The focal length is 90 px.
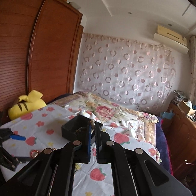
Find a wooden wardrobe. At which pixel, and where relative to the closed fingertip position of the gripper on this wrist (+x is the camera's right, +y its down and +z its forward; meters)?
(18, 60), offset (-0.744, -0.415, 0.458)

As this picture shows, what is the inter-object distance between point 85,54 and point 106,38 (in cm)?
68.9

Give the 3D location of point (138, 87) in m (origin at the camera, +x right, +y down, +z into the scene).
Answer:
(0.905, -0.240, 1.948)

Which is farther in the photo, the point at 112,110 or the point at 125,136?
the point at 112,110

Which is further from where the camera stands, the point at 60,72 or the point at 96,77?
the point at 96,77

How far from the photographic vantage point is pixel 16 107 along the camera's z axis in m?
0.526

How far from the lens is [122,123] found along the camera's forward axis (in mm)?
1005

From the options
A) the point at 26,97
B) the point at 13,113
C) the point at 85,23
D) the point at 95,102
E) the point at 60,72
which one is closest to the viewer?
the point at 13,113

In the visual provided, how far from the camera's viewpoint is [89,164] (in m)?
0.253

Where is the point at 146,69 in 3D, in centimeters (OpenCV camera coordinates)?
(106.0, -62.1, 176.5)

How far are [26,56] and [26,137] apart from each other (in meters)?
0.815

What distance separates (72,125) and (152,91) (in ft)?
6.459

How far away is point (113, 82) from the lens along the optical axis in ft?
6.990

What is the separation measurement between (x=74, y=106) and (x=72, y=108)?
111 mm

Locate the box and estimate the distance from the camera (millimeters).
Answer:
(74, 129), 410 millimeters

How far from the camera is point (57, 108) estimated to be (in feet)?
1.831

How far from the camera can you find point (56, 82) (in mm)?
1194

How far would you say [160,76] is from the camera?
5.429 feet

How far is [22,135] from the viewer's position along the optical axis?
273 mm
